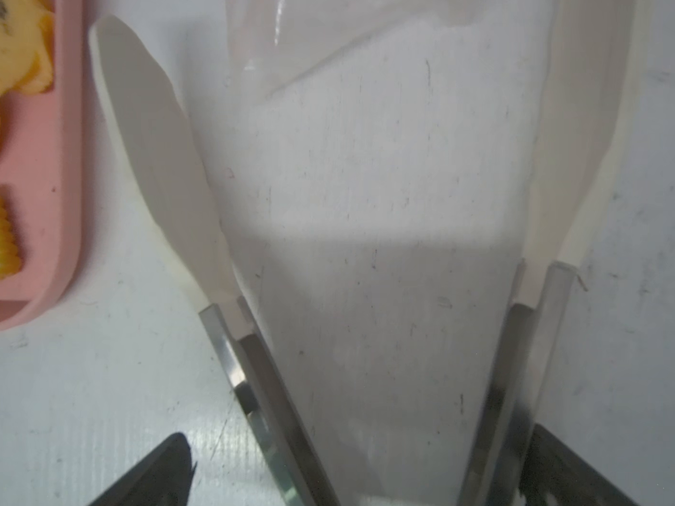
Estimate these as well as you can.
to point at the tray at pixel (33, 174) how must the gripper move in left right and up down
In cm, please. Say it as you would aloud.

Left twelve centimetres; up six centimetres

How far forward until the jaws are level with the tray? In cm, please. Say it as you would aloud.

Seven centimetres

